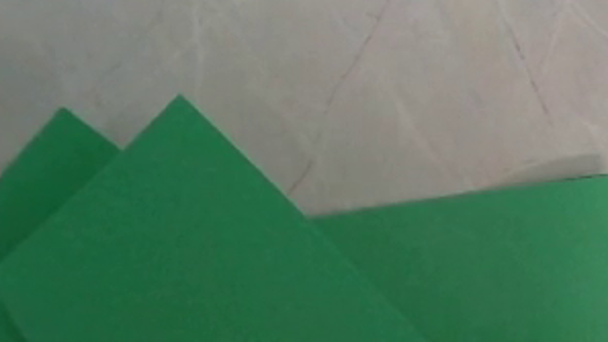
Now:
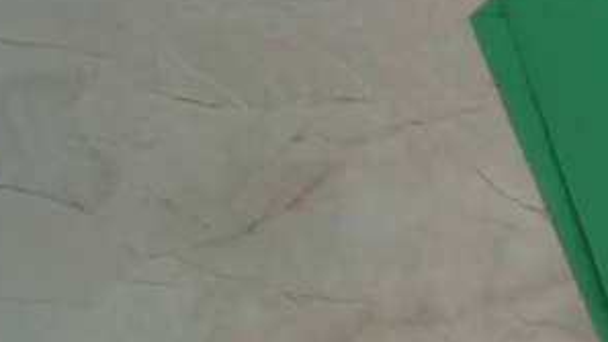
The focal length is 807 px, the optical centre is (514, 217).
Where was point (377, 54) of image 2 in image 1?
out of view
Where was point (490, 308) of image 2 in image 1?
out of view
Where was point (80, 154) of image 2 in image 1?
out of view
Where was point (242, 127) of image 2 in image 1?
out of view
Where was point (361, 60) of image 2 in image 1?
out of view
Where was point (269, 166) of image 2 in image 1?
out of view
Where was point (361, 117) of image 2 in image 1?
out of view
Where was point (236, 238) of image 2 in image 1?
out of view
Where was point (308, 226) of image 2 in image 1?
out of view
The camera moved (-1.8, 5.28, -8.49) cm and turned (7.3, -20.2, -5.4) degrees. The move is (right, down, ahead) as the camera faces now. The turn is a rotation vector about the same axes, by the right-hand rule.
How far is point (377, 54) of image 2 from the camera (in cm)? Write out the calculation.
Same point in image 1: out of view, so can't triangulate
Estimated depth ~ 15.4 cm
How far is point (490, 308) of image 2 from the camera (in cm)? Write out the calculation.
Same point in image 1: out of view, so can't triangulate
Estimated depth ~ 16.1 cm
